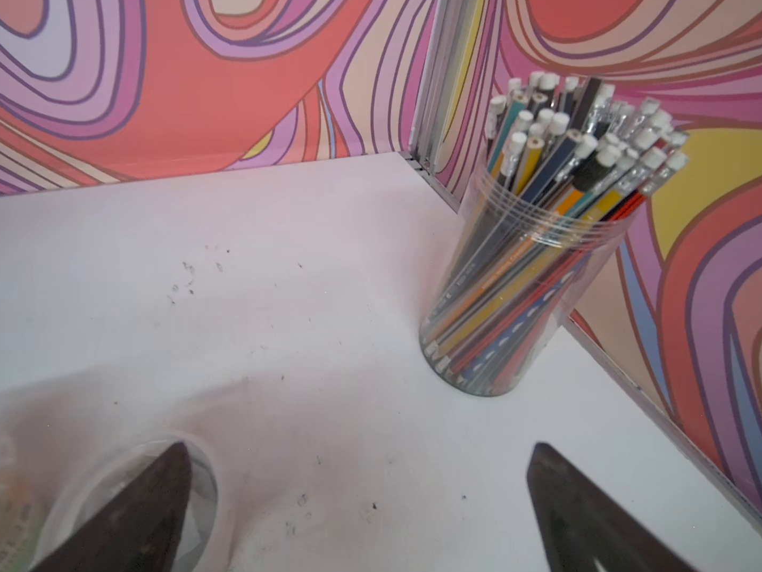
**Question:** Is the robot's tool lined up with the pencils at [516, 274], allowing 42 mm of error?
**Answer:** no

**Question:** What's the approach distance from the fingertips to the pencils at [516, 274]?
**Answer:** 116 mm ahead.

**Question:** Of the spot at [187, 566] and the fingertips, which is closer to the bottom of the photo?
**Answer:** The spot at [187, 566] is closer to the bottom edge than the fingertips.

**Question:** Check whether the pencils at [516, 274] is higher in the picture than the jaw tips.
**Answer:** Yes.

